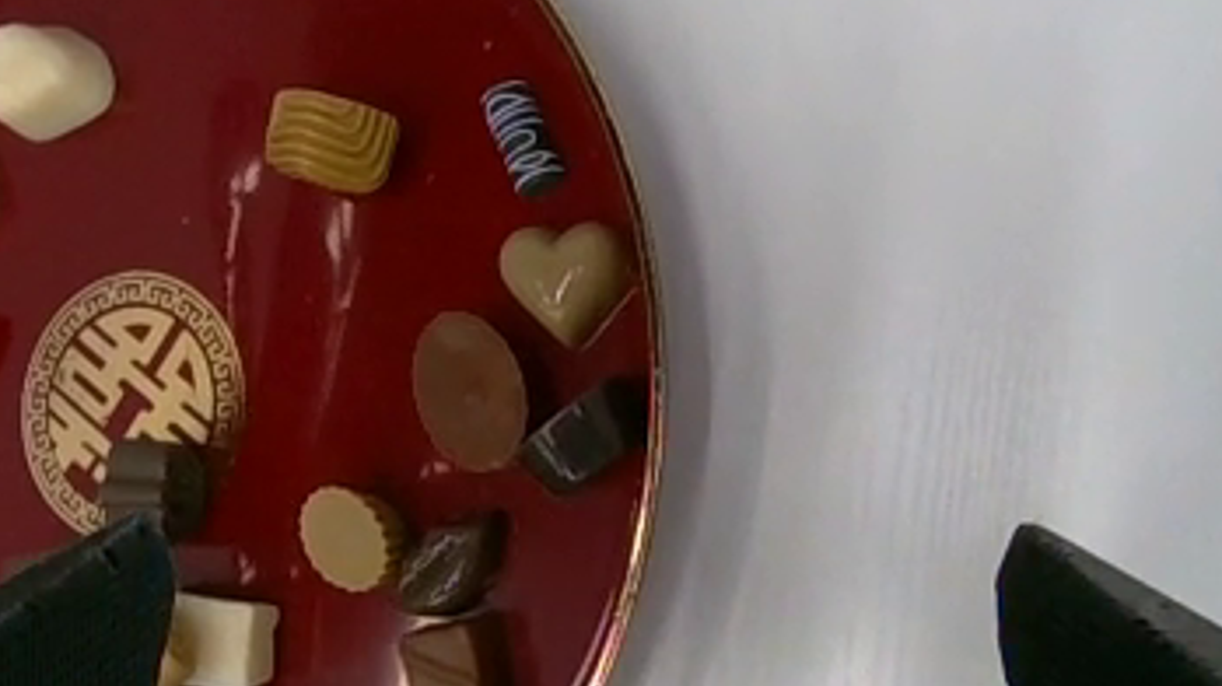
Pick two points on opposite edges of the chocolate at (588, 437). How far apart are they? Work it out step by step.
Real span ≈ 2.9 cm
Endpoints: (536, 475), (647, 395)
Span in the image = √((647 - 536)² + (475 - 395)²) = 137 px
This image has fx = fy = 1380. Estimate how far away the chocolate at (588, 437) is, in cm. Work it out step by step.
Distance = focal length × real span / span in the image = 1380 × 2.9 / 137 = 29.2 cm
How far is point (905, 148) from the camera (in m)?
0.289
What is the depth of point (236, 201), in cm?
34.4
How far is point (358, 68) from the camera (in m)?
0.334
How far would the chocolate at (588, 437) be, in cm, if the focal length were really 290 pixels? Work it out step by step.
Distance = focal length × real span / span in the image = 290 × 2.9 / 137 = 6.1 cm
